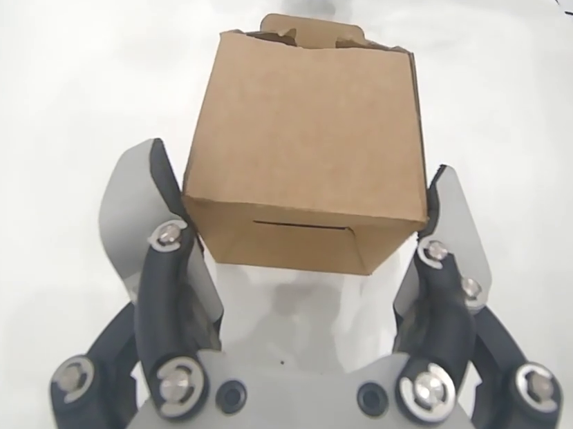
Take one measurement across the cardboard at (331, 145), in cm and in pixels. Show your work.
Actual size ≈ 7.4 cm
Edges: (194, 134), (423, 153)
Apparent size = sqrt((423 - 194)^2 + (153 - 134)^2) = 230 px
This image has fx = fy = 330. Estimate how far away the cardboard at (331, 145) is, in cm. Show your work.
Distance from the camera = focal length * actual size / apparent size = 330 * 7.4 / 230 = 10.6 cm
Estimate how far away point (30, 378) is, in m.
0.134
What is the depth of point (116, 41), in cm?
24.3
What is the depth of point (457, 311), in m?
0.076
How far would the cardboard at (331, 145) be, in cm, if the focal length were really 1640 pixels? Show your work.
Distance from the camera = focal length * actual size / apparent size = 1640 * 7.4 / 230 = 52.8 cm
